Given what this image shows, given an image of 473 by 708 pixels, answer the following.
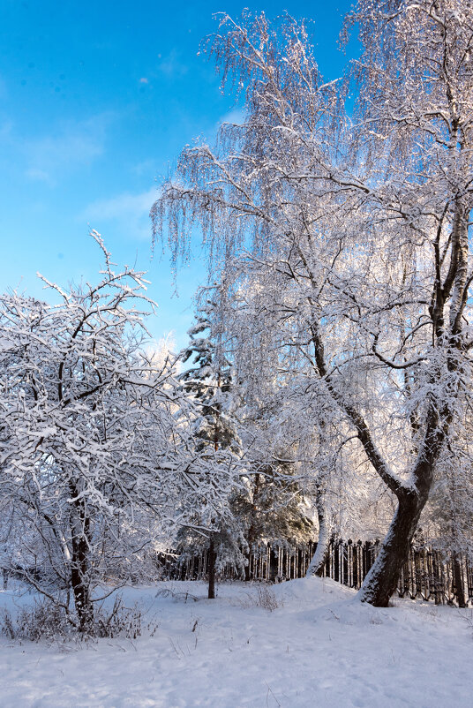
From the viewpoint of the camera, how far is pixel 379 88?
7.38 meters

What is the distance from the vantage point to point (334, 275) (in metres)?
7.55

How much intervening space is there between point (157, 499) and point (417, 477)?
4.59 m

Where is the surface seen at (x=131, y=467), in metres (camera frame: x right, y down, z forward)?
(-1.26, 1.36, 5.52)

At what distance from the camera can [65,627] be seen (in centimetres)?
557

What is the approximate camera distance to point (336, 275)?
7477 mm

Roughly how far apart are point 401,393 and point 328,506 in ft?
16.2

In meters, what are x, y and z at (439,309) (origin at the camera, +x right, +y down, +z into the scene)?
(3.49, -0.77, 7.97)

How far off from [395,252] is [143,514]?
544cm

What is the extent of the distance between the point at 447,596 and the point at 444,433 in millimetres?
6279

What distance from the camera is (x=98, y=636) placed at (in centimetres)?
571

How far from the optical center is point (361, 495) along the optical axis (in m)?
12.4

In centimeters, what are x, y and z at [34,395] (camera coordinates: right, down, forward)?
(-232, 48, 533)

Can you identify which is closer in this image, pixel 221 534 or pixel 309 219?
pixel 309 219

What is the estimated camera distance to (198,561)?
1516 cm

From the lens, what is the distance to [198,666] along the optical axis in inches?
179

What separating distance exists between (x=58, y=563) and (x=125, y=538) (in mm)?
837

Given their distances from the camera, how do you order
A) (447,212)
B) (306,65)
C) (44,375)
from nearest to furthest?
1. (44,375)
2. (447,212)
3. (306,65)

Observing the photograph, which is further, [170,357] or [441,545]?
[441,545]

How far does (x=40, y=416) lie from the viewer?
4.18 meters

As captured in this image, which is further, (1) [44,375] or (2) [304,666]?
(1) [44,375]

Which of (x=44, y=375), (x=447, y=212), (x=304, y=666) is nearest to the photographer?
(x=304, y=666)

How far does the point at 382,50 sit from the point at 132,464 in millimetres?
7321
